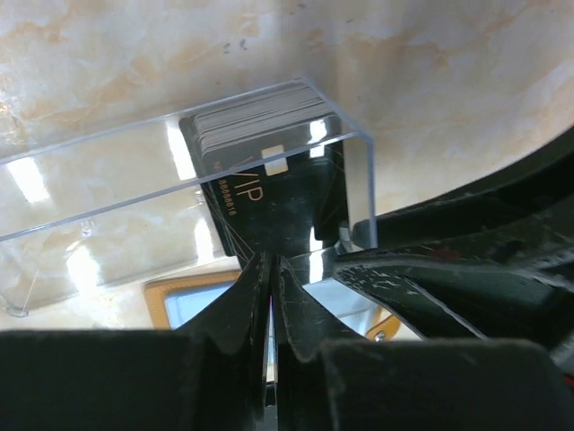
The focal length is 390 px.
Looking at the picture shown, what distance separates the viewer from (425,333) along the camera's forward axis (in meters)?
0.157

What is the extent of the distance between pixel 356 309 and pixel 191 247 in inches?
4.80

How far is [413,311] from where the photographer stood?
159 millimetres

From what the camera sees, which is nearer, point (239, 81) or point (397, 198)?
point (239, 81)

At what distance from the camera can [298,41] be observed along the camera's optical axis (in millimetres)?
165

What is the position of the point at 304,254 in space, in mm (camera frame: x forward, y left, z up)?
(182, -8, -18)

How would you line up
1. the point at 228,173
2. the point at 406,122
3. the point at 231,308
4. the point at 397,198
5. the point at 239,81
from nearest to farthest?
the point at 231,308, the point at 228,173, the point at 239,81, the point at 406,122, the point at 397,198

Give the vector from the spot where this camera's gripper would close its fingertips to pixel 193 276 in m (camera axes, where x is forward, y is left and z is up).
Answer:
(0.083, 0.049, -0.017)

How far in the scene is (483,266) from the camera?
0.373 feet

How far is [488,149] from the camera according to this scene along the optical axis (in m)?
0.225

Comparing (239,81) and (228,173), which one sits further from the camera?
(239,81)

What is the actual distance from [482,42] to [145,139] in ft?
0.537

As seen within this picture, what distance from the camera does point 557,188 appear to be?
126 mm

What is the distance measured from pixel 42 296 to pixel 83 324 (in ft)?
0.107

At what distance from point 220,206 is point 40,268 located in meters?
0.120

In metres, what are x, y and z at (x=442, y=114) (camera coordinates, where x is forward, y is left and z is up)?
(0.204, -0.080, 0.052)

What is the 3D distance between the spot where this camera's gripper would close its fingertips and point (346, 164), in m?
0.050

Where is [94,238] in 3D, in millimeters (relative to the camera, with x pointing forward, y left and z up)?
(200, 102, -12)

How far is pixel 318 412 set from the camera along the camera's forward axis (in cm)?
3.7

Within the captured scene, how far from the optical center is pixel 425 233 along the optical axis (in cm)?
16.3

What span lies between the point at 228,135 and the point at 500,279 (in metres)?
0.106

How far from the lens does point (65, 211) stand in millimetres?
187

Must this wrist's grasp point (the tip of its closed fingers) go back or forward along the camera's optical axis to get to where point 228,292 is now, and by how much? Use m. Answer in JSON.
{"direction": "back", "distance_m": 0.045}

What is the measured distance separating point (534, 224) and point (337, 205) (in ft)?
0.249

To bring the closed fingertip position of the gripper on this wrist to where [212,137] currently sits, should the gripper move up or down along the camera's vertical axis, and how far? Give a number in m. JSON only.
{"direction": "up", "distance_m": 0.050}

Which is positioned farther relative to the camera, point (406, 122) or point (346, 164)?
point (406, 122)

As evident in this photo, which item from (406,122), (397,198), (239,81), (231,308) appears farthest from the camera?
(397,198)
